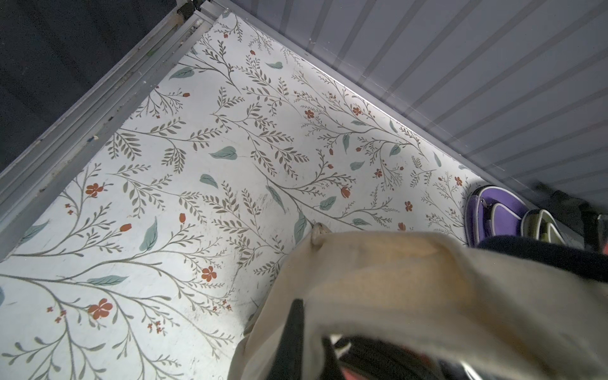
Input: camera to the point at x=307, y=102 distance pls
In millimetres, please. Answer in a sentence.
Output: The distance from the camera to the point at x=307, y=102 is 343 millimetres.
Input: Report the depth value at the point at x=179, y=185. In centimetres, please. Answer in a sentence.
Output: The range from the camera to the point at x=179, y=185 is 24.3 centimetres.
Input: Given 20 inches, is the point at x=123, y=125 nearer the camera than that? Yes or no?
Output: Yes.
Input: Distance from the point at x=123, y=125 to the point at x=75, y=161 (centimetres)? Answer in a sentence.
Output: distance from the point at x=75, y=161 to the point at x=123, y=125 is roughly 6.1 centimetres
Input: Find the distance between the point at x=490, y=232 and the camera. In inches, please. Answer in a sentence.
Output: Along the camera's viewing axis, the point at x=490, y=232 is 14.4 inches out.
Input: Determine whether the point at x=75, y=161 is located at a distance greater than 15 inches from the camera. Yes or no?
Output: No.
